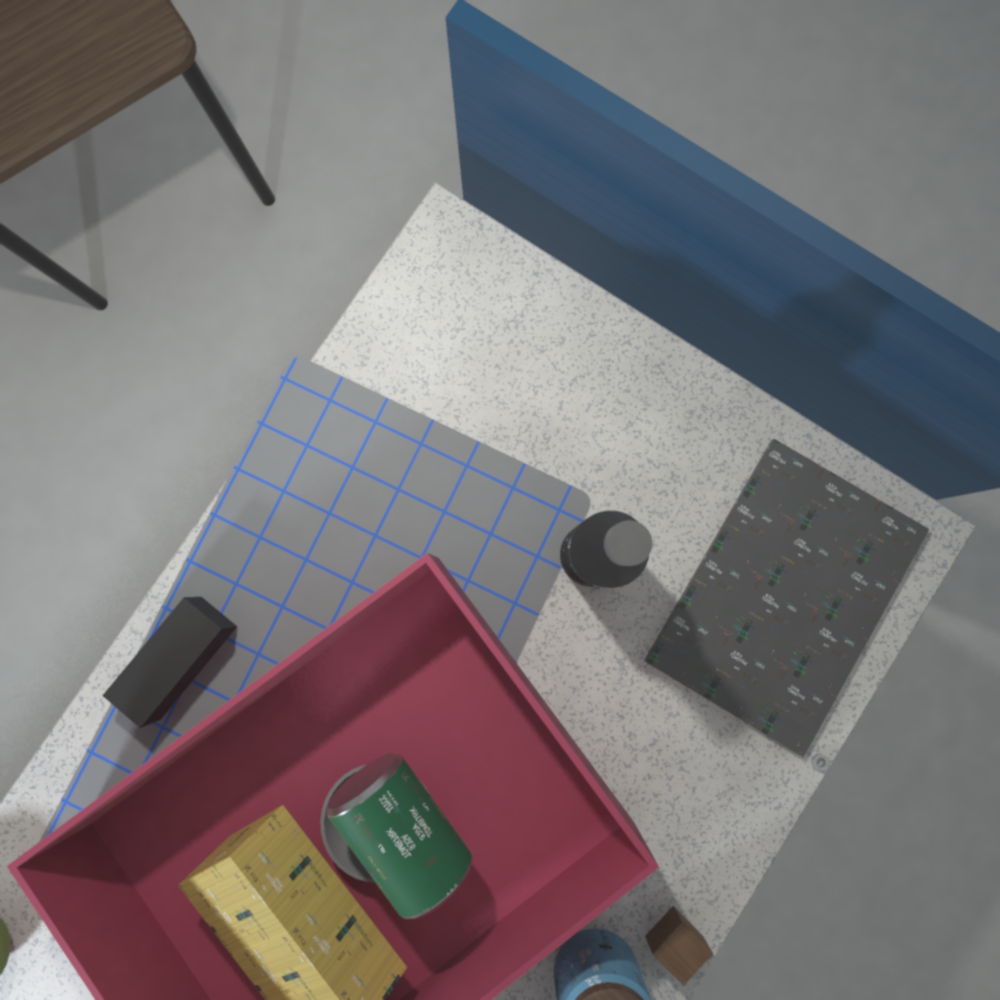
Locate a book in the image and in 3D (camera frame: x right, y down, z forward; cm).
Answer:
(787, 596), at (26.6, 8.9, 76.3)

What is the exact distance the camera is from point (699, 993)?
146.3cm

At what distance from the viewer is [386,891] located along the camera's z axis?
654mm

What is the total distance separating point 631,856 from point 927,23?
1.745 m

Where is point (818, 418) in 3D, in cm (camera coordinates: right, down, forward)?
(35.3, -9.0, 91.6)

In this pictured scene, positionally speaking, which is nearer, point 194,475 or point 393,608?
point 393,608

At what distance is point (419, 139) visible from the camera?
1.624 meters

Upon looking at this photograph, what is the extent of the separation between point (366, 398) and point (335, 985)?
0.496 meters

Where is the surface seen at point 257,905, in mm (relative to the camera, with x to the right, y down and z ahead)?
(-188, 314, 640)

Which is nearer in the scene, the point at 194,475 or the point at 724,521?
the point at 724,521

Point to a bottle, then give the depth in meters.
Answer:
(606, 550), 0.555 meters

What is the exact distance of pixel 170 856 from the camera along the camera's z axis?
74.6 centimetres

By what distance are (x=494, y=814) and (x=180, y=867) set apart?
287mm

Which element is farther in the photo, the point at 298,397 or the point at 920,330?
the point at 298,397

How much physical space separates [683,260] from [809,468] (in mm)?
228

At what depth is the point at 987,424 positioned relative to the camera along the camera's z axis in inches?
28.12

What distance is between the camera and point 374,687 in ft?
2.496

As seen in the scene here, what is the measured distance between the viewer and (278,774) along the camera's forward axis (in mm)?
753

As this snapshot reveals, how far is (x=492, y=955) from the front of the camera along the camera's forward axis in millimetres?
681
